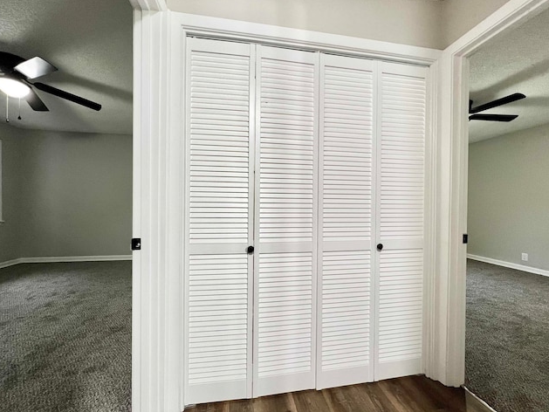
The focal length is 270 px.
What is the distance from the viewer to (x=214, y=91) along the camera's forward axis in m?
1.47

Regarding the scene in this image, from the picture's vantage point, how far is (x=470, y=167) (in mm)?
5546

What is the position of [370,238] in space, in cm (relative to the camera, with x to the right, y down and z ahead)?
(60, 20, 167)

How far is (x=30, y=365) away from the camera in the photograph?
1842 millimetres

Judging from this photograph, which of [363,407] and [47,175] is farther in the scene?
[47,175]

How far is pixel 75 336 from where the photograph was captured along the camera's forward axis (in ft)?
7.33

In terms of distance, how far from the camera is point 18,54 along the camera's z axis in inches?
96.6

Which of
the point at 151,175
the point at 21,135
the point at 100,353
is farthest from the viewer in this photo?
the point at 21,135

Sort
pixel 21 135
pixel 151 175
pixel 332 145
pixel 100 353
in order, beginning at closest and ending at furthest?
pixel 151 175, pixel 332 145, pixel 100 353, pixel 21 135

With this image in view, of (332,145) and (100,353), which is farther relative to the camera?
(100,353)

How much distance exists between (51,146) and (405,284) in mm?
6021

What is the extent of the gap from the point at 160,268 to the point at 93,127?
14.9 feet

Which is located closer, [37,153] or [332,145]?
[332,145]

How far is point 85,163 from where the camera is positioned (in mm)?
5059

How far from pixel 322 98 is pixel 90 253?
5395mm

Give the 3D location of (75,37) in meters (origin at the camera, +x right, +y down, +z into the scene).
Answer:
(-1.59, -1.35, 2.18)

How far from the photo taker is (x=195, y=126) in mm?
1454

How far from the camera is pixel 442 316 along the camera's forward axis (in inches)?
66.2

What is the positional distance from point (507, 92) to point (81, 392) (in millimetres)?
4805

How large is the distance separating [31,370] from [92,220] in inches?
154

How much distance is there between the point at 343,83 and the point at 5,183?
5.70m

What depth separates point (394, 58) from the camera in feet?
5.42

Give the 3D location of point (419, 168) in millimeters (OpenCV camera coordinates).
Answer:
(933, -239, 1727)
